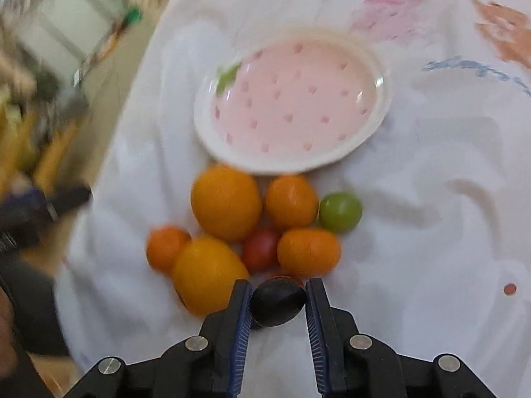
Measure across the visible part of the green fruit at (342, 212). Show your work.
Actual size ~ 3.3 cm
Endpoints: (319, 209), (361, 215)
Apparent size = sqrt((361 - 319)**2 + (215 - 209)**2) = 42 px
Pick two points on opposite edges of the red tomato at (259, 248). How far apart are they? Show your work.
Actual size ~ 3.5 cm
Endpoints: (257, 273), (262, 228)
Apparent size = sqrt((262 - 257)**2 + (273 - 228)**2) = 45 px
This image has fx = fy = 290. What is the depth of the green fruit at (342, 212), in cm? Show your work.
Distance = focal length * actual size / apparent size = 290 * 3.3 / 42 = 22.8 cm
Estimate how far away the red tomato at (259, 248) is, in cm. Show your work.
Distance = focal length * actual size / apparent size = 290 * 3.5 / 45 = 22.6 cm
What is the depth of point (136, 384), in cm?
6.0
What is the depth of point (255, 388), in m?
0.180
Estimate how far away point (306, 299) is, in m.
0.116
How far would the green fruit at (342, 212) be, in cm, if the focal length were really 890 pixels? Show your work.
Distance = focal length * actual size / apparent size = 890 * 3.3 / 42 = 69.9 cm
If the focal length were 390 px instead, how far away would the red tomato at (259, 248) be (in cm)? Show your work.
Distance = focal length * actual size / apparent size = 390 * 3.5 / 45 = 30.3 cm
